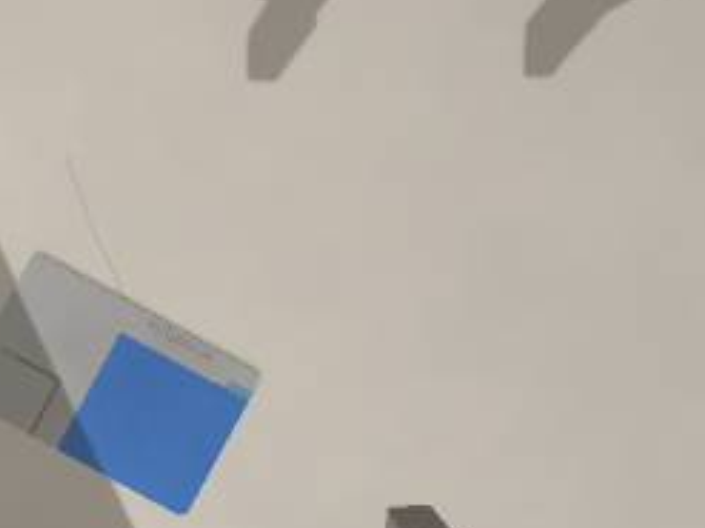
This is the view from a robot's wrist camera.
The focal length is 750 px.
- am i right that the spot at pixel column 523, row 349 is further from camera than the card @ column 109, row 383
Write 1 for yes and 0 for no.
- 1
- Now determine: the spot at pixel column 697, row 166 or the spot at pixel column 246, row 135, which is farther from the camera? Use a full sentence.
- Of the spot at pixel column 697, row 166 and the spot at pixel column 246, row 135, the more remote from the camera is the spot at pixel column 697, row 166.
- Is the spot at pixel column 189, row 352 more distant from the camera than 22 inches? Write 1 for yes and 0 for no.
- 0
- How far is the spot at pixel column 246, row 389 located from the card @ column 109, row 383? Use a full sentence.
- The vector from the spot at pixel column 246, row 389 to the card @ column 109, row 383 has a length of 1.8 inches.
